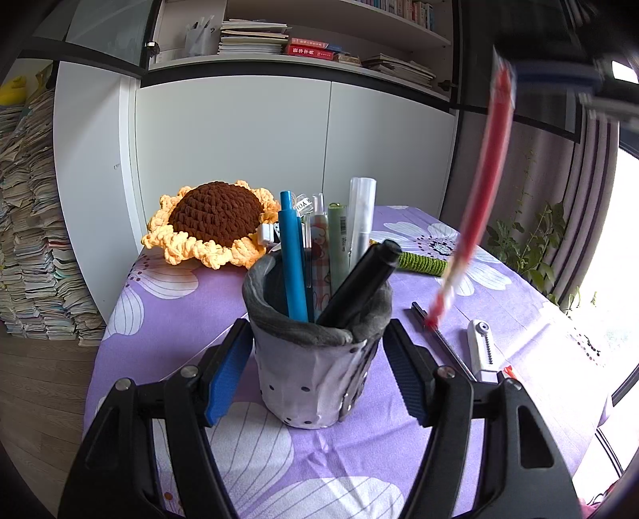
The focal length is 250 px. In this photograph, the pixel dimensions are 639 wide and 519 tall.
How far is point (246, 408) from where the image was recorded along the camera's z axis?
0.14 meters

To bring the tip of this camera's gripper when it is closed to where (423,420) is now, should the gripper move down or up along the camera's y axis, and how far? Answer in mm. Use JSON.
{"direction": "down", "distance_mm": 17}

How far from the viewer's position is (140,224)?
0.53 meters

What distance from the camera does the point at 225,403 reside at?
7.6 centimetres

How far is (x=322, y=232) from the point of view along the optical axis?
0.405 ft

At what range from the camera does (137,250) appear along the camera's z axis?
51.0cm

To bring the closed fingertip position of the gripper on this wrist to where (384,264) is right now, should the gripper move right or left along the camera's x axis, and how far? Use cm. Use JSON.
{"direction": "right", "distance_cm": 2.1}

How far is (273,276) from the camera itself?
0.400 ft

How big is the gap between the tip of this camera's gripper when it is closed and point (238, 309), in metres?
0.12

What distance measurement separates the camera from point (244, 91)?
1.555 ft

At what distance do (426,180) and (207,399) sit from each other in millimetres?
930

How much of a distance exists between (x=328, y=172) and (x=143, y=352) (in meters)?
0.64

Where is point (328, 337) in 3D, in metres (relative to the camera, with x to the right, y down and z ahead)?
(0.003, 0.027, 0.083)

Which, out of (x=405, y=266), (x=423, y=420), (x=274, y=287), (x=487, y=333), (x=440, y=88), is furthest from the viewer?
(x=440, y=88)

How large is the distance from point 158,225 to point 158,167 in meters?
0.35

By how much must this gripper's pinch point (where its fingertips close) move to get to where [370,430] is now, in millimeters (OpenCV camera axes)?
(33, 78, 1)

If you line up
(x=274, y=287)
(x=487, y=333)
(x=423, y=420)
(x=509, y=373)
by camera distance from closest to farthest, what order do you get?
(x=423, y=420) < (x=274, y=287) < (x=509, y=373) < (x=487, y=333)

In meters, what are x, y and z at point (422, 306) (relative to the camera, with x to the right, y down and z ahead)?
(0.112, 0.051, 0.251)

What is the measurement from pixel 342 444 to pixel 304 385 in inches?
2.70

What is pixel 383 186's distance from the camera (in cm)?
76.4

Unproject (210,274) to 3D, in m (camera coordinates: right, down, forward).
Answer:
(-0.131, 0.017, 0.270)

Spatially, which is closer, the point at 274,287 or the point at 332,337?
the point at 332,337

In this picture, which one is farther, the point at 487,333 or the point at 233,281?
the point at 233,281

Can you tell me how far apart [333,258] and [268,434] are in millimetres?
118

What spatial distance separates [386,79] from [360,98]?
13.0 centimetres

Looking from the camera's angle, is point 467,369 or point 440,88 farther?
point 440,88

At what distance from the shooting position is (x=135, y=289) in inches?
8.81
